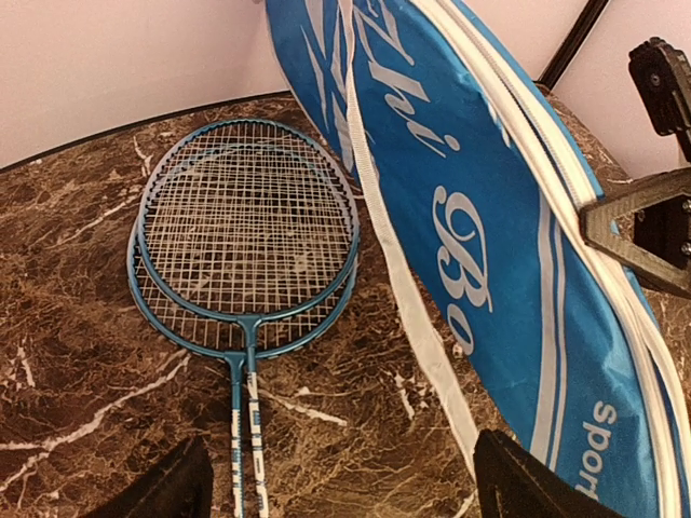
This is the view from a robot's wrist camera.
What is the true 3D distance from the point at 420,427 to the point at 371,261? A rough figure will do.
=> 16 cm
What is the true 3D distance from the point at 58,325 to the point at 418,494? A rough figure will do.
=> 33 cm
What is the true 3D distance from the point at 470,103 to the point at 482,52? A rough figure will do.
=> 3 cm
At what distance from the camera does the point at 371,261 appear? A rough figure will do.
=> 35 cm
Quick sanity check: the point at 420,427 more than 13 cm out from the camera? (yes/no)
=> yes
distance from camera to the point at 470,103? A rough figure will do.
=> 15 cm
